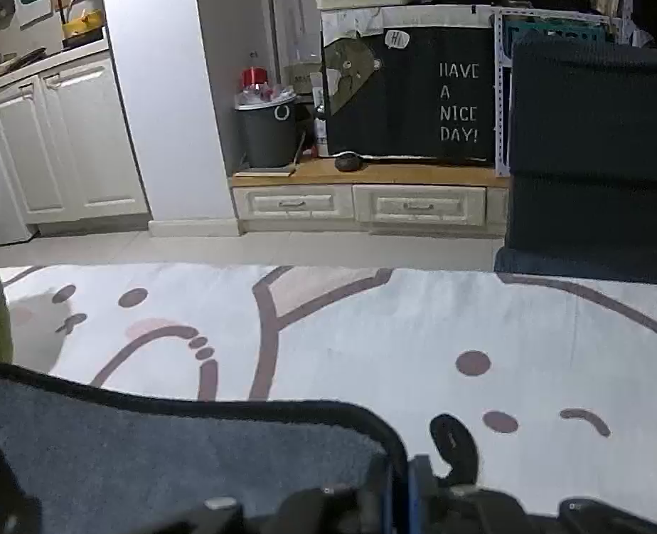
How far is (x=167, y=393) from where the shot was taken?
297 millimetres

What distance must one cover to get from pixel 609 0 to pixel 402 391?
179.8 cm

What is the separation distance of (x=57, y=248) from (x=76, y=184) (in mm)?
343

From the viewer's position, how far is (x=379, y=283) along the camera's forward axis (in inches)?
14.36

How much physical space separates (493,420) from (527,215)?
0.773 metres

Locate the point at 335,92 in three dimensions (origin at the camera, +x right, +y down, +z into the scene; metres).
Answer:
(0.014, -0.646, 1.886)

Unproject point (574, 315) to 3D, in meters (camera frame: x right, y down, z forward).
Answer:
(0.154, 0.028, 0.307)

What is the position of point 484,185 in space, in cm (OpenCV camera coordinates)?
(53.8, -29.5, 179.3)

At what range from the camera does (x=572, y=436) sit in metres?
0.228

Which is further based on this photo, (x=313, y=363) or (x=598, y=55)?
(x=598, y=55)

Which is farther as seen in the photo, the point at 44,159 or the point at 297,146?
the point at 44,159

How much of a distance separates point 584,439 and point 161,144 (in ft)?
6.919

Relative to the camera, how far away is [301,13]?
2.099 metres

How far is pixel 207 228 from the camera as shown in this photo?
7.317ft

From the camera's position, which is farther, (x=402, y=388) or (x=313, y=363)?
(x=313, y=363)

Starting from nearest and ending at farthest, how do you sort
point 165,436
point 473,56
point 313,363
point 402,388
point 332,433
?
point 332,433 < point 165,436 < point 402,388 < point 313,363 < point 473,56

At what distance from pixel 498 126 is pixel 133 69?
1.402 m

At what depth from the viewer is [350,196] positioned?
1973 mm

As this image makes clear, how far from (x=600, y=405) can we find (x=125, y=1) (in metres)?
2.116

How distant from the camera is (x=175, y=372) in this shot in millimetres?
312

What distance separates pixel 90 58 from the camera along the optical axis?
196.8 centimetres

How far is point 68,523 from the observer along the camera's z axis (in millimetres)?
185

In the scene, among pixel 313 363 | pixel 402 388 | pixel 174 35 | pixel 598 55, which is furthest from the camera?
pixel 174 35
